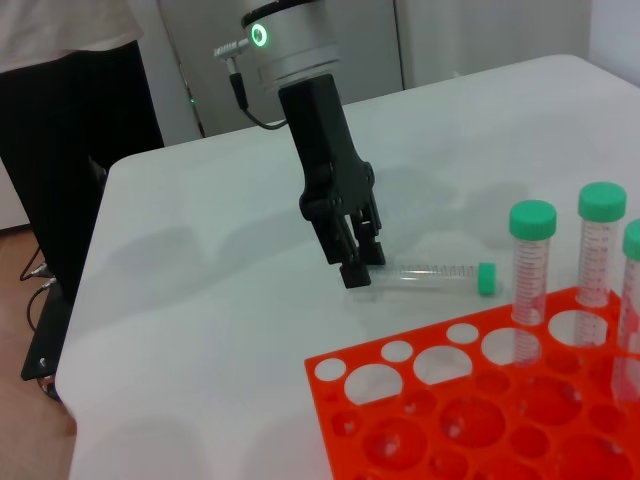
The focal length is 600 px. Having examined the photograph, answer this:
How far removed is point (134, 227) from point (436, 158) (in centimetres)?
31.4

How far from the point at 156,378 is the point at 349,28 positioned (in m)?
1.634

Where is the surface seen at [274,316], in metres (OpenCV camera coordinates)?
(-0.040, 0.057, 0.460)

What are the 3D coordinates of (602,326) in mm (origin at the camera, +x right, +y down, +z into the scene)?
(142, 44, 315)

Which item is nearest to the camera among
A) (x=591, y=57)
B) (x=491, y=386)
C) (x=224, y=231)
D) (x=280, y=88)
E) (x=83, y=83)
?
(x=491, y=386)

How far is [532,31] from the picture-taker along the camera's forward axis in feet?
3.351

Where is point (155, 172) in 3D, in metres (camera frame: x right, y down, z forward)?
(-0.196, -0.079, 0.697)

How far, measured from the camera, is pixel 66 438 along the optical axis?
1.532 metres

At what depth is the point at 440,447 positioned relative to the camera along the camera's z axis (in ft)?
0.908

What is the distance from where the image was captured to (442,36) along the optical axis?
1469 mm

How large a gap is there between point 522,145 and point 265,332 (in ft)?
1.130

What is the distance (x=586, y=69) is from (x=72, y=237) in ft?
3.837

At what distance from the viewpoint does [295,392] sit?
396 mm

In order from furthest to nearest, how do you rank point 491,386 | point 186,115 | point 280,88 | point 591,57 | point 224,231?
1. point 186,115
2. point 591,57
3. point 224,231
4. point 280,88
5. point 491,386

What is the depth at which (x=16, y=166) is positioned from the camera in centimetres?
130.8

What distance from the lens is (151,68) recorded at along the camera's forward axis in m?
1.750

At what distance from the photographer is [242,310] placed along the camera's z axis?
1.550ft

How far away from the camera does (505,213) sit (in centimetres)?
52.9

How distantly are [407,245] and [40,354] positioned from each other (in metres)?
1.451

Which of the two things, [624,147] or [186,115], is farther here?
[186,115]

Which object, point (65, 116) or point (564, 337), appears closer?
point (564, 337)

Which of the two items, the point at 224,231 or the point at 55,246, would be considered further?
the point at 55,246

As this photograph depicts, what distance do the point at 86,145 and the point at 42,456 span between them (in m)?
0.773
